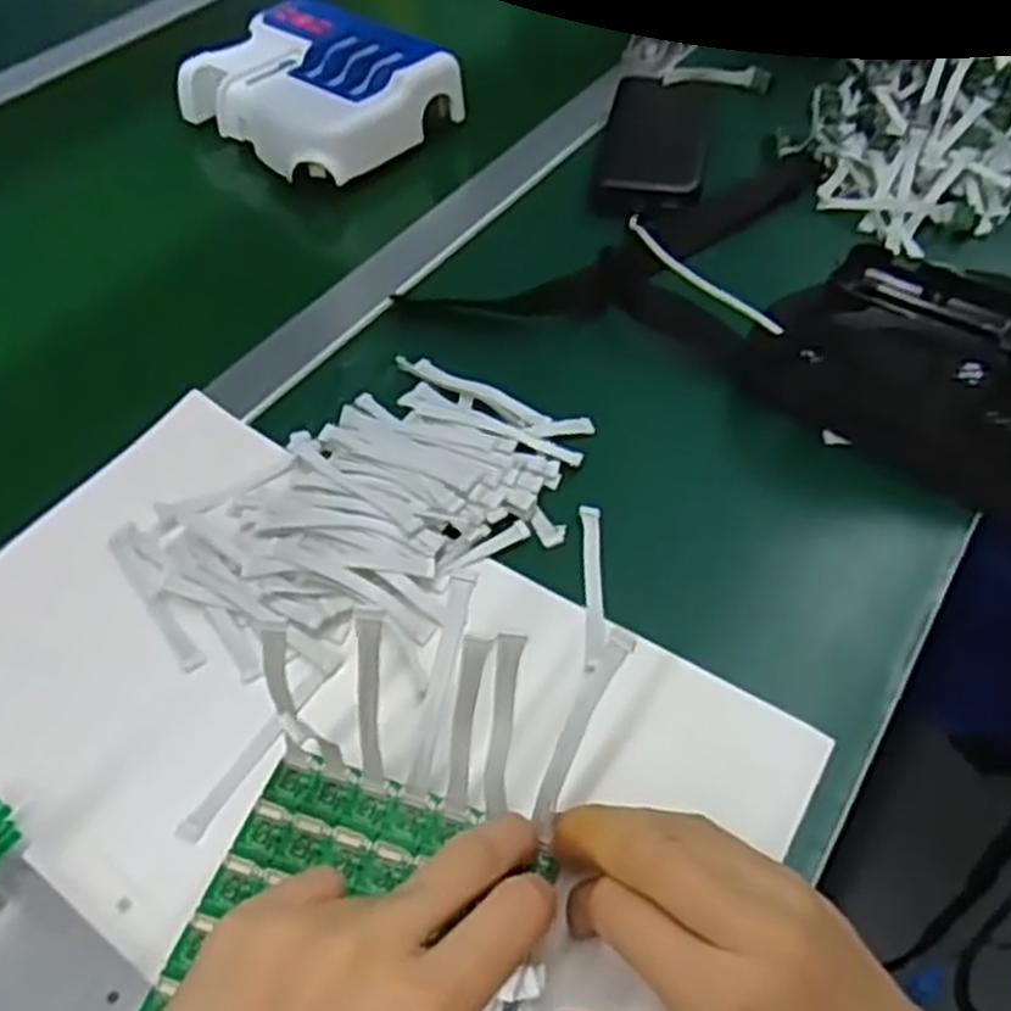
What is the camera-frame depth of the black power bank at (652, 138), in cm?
68.9
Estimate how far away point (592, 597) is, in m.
0.443
